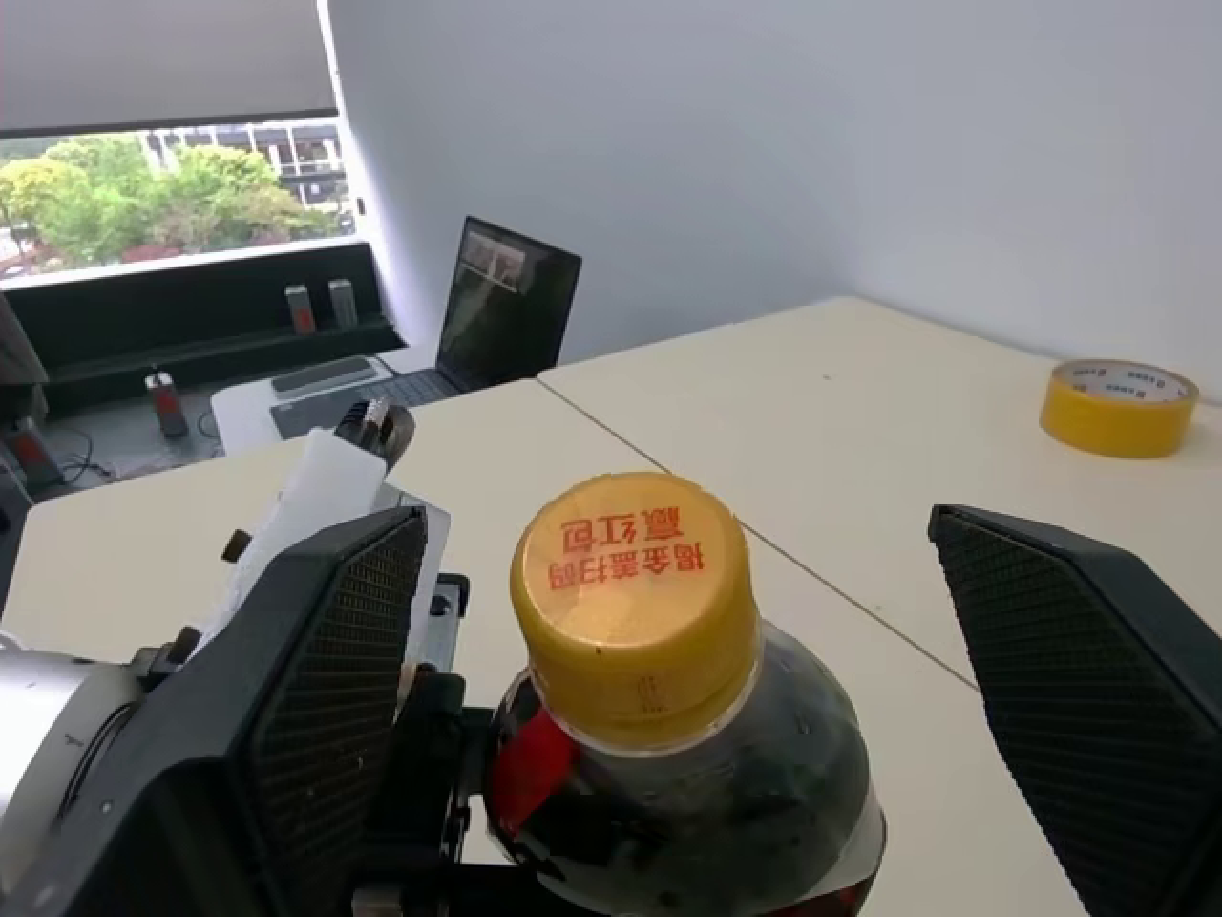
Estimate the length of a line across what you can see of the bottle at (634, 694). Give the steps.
True size ≈ 5.3 cm
Opposite edges: (506, 694), (846, 694)
Size in the image = 846 − 506 = 340 px
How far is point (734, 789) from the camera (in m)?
0.094
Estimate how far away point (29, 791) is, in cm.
11.7
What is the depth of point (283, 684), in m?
0.063
